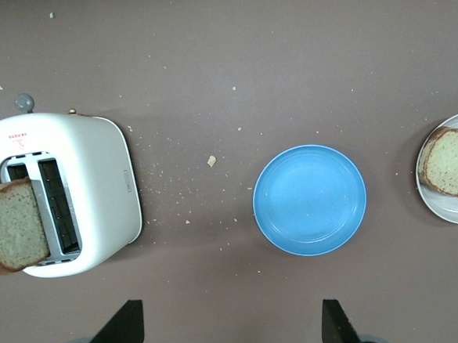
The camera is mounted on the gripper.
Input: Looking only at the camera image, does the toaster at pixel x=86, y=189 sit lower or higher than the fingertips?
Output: The toaster at pixel x=86, y=189 is higher in the camera image.
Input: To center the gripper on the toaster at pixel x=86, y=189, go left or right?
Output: I'm going with left.
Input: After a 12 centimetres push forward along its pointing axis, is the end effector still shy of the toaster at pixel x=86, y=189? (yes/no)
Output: Yes.
